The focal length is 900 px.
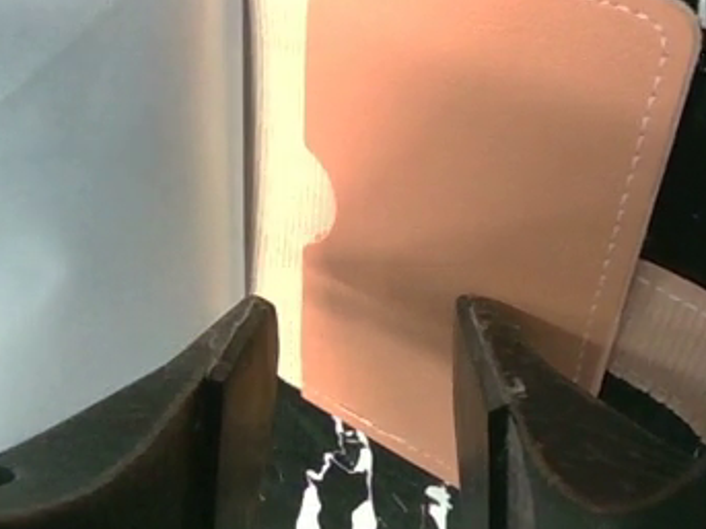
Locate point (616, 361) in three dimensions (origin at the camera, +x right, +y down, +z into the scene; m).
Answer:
(0.042, 0.015, 0.139)

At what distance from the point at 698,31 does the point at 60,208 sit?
0.10 meters

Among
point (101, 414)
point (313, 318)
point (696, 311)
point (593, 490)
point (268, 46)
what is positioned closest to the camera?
point (593, 490)

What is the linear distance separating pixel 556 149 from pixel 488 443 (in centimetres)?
4.5

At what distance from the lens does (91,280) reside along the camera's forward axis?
0.495 ft

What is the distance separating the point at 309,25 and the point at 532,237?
4.9 cm

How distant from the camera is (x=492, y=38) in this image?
125 mm

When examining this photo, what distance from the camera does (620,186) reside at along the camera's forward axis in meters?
0.12

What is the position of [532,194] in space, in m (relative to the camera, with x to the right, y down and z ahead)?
(0.027, -0.010, 0.131)

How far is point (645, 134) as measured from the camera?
118 millimetres

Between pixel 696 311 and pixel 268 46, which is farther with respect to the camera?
pixel 268 46

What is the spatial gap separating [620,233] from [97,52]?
0.265ft

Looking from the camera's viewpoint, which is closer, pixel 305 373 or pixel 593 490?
pixel 593 490

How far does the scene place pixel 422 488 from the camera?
18.6 centimetres

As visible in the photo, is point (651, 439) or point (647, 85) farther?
point (647, 85)

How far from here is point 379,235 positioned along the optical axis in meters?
0.15

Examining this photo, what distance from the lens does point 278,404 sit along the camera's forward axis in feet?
0.67

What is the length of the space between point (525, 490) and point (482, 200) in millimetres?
68

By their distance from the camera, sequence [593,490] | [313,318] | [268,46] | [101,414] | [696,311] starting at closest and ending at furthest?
[593,490] < [101,414] < [696,311] < [268,46] < [313,318]

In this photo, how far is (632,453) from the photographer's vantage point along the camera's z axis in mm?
80

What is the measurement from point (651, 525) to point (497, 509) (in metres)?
0.05

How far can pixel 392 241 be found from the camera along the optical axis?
5.98 inches

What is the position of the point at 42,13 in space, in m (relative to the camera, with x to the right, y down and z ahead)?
(-0.043, -0.035, 0.125)
